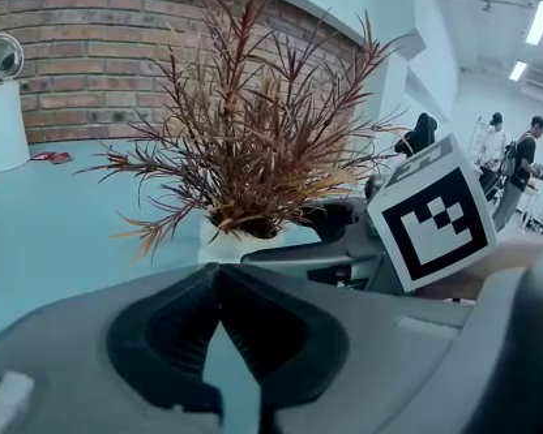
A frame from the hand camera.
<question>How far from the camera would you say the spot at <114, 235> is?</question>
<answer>About 217 mm.</answer>
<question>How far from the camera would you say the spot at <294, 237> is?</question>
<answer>About 323 mm.</answer>
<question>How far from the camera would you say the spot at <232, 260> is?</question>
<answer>About 194 mm.</answer>
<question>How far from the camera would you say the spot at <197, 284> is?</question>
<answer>About 86 mm.</answer>
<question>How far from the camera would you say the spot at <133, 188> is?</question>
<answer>About 316 mm.</answer>
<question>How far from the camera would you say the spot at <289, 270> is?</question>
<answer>About 132 mm.</answer>
